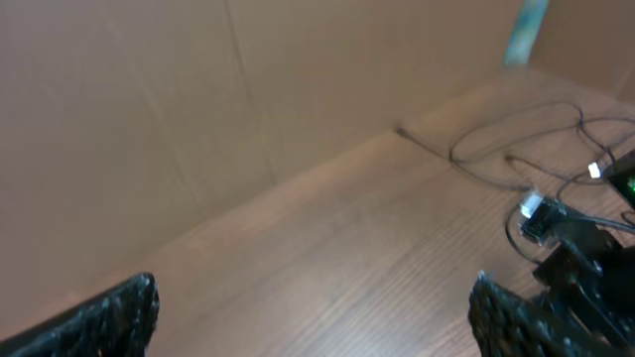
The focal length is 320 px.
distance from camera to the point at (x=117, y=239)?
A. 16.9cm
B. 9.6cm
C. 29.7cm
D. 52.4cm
D
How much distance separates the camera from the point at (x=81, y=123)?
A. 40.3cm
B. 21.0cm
A
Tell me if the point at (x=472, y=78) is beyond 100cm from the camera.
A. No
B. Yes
A
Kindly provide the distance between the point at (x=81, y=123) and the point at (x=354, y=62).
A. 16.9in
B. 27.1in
A
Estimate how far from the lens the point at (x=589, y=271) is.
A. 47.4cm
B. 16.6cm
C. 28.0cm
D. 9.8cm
C
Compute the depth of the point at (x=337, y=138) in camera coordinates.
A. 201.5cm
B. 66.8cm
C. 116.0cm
B
